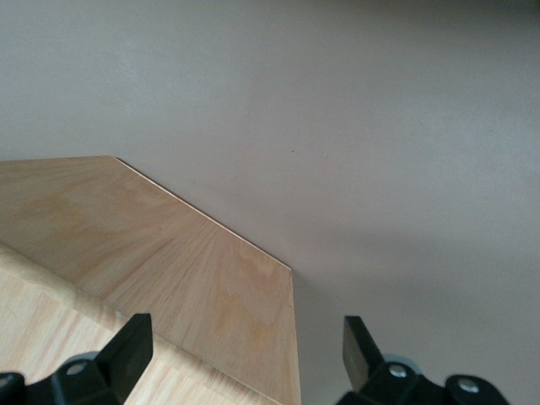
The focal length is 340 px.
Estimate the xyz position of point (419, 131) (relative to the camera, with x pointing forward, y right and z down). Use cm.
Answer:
(47.9, 20.6, -9.8)

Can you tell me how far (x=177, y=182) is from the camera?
51.0 cm

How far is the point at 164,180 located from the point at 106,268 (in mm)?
267

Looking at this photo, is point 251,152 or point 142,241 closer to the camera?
point 142,241

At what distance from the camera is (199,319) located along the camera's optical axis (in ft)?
0.875

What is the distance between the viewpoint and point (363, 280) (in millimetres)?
522

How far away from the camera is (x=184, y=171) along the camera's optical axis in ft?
1.662

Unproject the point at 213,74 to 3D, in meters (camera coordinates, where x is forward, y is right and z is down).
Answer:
(0.476, -0.088, -0.178)

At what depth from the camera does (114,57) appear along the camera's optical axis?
48.4 cm

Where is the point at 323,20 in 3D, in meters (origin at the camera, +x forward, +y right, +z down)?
(0.455, 0.065, -0.243)

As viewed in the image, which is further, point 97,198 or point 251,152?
point 251,152

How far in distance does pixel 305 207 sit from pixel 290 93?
0.554ft

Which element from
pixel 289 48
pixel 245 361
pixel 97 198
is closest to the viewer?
pixel 245 361

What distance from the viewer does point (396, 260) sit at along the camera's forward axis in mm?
514

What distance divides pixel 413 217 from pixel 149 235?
0.370 m

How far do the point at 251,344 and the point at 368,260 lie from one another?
28.9 centimetres

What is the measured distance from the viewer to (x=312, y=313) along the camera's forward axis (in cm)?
53.7

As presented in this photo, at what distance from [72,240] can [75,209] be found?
56 millimetres

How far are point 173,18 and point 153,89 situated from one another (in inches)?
3.93

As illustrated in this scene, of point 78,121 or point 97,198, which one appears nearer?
point 97,198

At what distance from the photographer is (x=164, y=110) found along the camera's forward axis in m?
0.489

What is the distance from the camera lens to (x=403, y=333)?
0.540 meters

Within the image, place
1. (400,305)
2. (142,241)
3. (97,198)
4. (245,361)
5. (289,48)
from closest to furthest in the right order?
(245,361) < (142,241) < (97,198) < (289,48) < (400,305)
